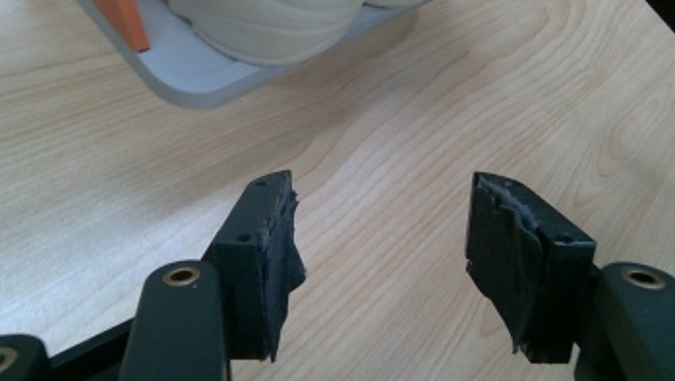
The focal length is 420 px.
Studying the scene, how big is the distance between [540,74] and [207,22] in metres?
0.257

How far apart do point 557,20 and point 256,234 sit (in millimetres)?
399

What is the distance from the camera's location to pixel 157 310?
0.210 feet

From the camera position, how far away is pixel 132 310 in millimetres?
152

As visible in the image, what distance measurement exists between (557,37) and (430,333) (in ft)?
0.979

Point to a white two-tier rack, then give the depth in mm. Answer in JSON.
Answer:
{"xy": [184, 70], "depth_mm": 190}

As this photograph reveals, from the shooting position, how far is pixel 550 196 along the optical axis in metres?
0.272

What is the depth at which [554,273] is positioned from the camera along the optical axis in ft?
0.243

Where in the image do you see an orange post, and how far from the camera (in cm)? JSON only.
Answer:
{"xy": [117, 2], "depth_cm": 17.0}

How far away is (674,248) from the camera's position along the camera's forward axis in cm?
30.4

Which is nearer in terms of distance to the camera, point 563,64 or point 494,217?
point 494,217

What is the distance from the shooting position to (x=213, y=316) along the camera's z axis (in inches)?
2.48

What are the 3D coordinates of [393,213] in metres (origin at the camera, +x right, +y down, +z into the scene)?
(0.029, 0.012, 0.216)

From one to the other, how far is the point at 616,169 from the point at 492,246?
283mm

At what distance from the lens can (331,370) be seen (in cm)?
17.1

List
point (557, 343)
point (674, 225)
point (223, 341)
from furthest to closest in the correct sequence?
point (674, 225), point (557, 343), point (223, 341)

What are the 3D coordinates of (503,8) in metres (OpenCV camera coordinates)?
(0.137, -0.149, 0.346)

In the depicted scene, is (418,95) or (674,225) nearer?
(418,95)

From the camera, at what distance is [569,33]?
1.227 feet
